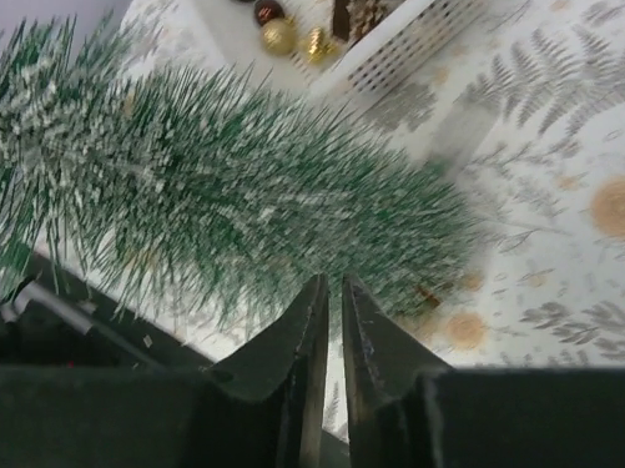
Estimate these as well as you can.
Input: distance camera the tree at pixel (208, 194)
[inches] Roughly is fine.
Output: 7
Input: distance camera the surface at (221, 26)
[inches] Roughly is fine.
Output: 20
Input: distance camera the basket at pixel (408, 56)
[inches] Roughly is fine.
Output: 16
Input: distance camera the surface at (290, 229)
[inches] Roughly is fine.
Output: 8
